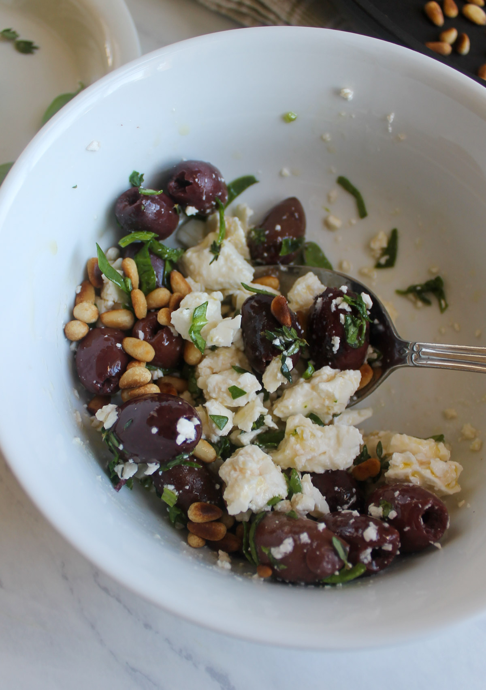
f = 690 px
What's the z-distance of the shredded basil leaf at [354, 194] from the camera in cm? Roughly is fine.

21 centimeters, roughly.

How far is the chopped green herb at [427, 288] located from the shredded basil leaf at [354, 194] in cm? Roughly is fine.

I'd say 4 centimeters.

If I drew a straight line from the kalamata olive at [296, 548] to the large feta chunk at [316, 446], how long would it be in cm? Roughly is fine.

I'd say 3 centimeters.

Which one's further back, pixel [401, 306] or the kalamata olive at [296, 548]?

Pixel [401, 306] is deeper.

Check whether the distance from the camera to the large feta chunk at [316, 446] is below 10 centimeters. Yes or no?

no

